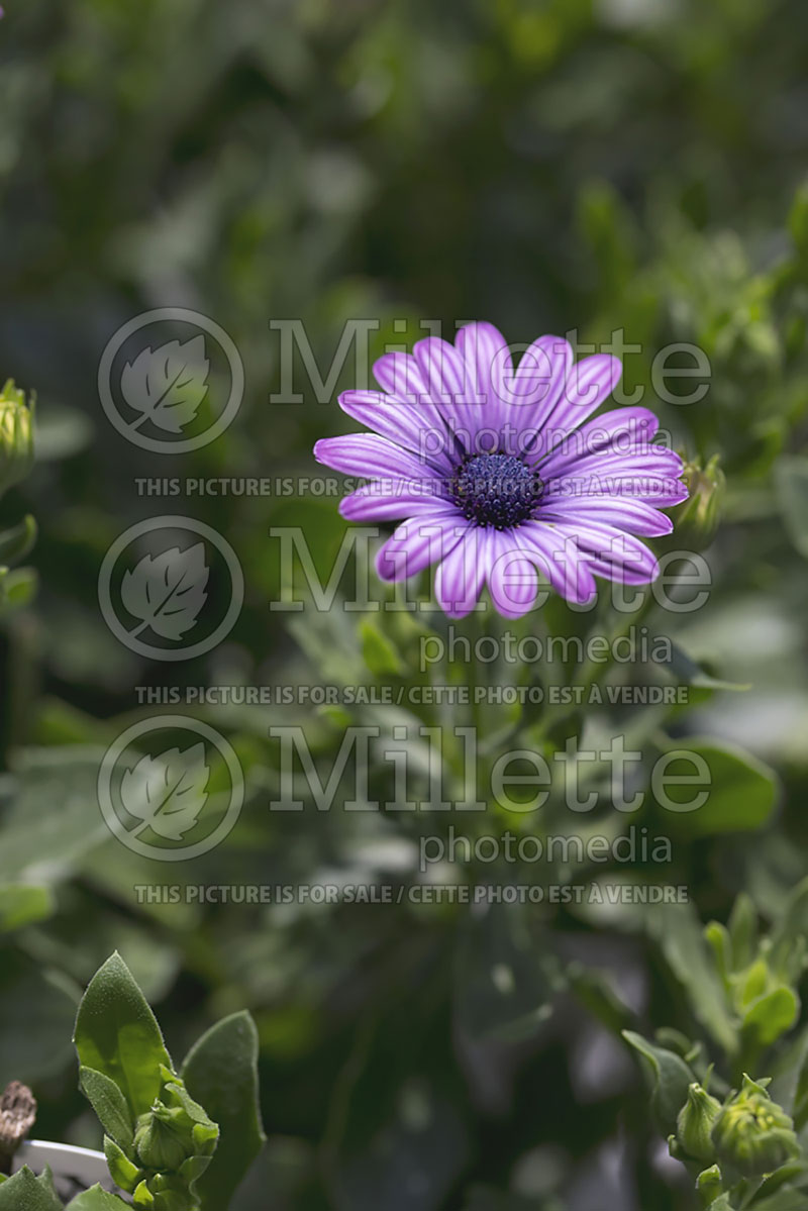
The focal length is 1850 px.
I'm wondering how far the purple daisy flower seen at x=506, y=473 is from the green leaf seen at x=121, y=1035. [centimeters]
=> 10.6 cm
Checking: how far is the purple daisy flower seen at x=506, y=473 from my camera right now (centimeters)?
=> 29.7 cm
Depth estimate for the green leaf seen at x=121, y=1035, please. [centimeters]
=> 27.4 cm
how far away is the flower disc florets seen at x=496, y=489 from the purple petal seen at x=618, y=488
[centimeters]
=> 2.2 cm
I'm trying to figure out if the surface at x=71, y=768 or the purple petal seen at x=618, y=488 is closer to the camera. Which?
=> The purple petal seen at x=618, y=488
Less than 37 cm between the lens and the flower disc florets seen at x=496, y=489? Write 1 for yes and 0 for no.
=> 1
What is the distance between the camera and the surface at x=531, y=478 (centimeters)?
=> 29.7 cm
